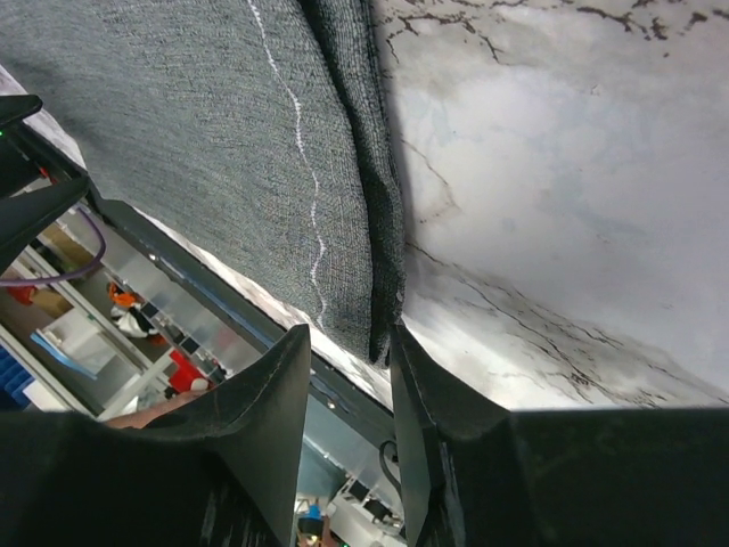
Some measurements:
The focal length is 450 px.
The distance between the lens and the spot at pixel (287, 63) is 10.9 centimetres.
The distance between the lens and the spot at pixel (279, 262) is 18.9 centimetres.
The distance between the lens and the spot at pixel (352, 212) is 13.4 centimetres.
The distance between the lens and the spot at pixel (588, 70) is 7.3 centimetres.
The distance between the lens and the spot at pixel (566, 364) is 13.8 centimetres.
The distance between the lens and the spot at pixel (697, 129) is 6.9 centimetres.
